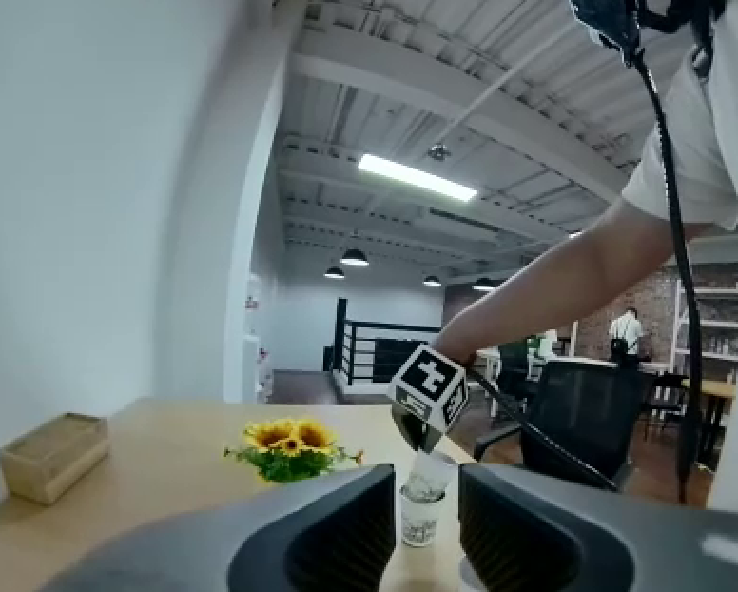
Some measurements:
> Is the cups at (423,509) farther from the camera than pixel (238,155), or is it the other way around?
pixel (238,155)
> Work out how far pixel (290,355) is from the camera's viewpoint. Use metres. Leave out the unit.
4.221
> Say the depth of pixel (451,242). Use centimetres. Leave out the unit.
441.4
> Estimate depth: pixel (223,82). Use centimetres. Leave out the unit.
115.9
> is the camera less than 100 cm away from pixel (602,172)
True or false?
false
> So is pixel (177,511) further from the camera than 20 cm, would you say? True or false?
true
